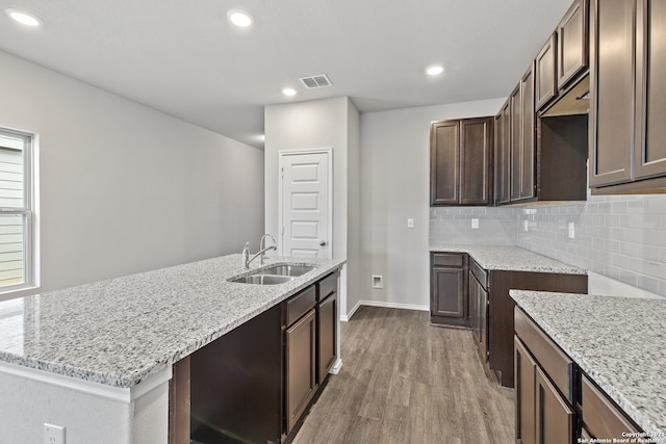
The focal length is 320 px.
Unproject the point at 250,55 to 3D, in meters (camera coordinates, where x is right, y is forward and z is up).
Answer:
(-0.77, 2.94, 1.55)

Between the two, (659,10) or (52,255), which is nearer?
(659,10)

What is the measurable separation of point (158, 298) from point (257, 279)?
2.77ft

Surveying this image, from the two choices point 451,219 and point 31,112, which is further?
point 451,219

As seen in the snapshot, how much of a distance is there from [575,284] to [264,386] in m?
2.23

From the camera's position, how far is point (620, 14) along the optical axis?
1232 mm

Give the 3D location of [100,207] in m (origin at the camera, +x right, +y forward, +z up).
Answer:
(-2.76, 3.75, 0.17)

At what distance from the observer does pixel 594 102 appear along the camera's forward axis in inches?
55.1

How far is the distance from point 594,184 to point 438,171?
2476 mm

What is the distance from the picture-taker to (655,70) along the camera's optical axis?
104 centimetres

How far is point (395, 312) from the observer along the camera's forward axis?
4.20 meters

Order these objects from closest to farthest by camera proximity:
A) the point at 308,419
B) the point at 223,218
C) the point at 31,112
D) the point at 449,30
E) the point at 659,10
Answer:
1. the point at 659,10
2. the point at 308,419
3. the point at 449,30
4. the point at 31,112
5. the point at 223,218

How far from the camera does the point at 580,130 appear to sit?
225 cm

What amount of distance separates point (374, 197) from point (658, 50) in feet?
11.4

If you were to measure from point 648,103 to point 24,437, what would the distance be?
7.18 ft

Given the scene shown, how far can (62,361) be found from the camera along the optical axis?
827mm

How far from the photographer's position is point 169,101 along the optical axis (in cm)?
416

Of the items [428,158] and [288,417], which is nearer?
[288,417]

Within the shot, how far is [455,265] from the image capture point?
11.7ft

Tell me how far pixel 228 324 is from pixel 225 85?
10.8 feet

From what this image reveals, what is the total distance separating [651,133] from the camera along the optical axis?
1047 mm

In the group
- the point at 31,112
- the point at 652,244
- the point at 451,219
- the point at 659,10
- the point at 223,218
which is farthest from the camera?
the point at 223,218

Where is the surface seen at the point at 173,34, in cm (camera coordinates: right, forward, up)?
(-131, 260, 154)
